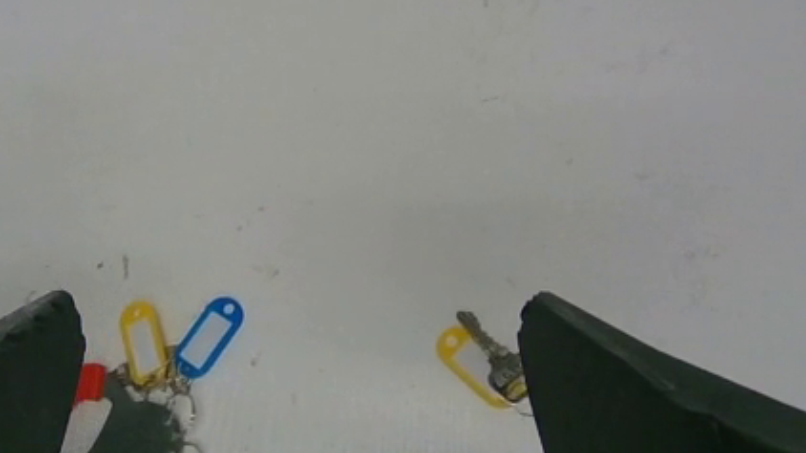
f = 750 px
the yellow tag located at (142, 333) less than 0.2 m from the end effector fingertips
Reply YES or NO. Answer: NO
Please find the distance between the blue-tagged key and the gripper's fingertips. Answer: Around 0.263 m
